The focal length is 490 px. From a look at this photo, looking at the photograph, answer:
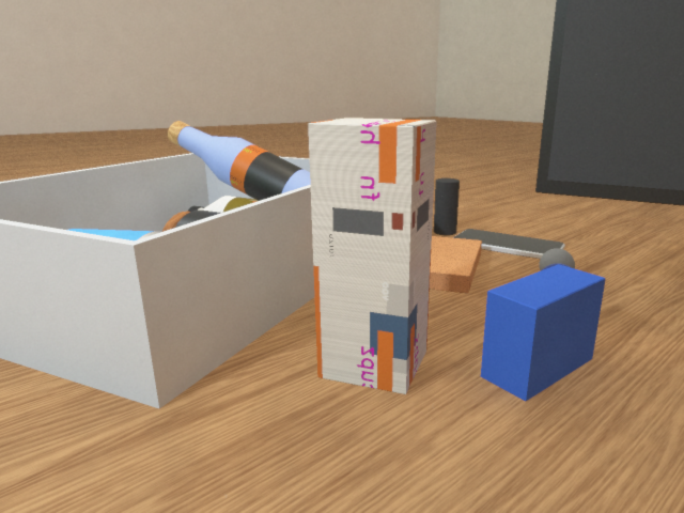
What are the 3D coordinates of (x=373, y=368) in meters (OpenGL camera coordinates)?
(0.023, -0.083, -0.364)

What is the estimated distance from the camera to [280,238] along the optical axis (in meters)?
0.464

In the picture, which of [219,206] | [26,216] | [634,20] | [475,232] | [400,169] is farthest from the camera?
[475,232]

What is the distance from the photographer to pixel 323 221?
0.343 metres

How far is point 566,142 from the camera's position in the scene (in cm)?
38.8

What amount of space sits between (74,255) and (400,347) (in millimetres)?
231

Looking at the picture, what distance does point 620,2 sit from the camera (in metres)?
0.344

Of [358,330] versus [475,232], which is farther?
[475,232]

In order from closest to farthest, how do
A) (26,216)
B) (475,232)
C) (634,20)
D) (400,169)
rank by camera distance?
(400,169) < (634,20) < (26,216) < (475,232)

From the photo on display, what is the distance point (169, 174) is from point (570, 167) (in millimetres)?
546

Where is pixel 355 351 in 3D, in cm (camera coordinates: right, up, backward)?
(1.0, -7.0, -36.6)

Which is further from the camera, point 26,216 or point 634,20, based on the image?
point 26,216

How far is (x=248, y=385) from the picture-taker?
1.250 feet

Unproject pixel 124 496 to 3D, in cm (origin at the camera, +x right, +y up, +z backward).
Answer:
(-11.9, -13.2, -28.2)

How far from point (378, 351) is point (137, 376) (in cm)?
17.0

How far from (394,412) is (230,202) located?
16.73 inches

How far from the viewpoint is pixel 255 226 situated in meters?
0.428

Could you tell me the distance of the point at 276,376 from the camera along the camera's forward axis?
1.282ft

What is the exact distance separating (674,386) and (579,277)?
10.8cm

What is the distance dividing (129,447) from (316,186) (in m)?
0.203

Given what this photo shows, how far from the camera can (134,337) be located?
1.135ft

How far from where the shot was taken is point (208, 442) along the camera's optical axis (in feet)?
1.052

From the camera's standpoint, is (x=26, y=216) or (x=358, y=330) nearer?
(x=358, y=330)
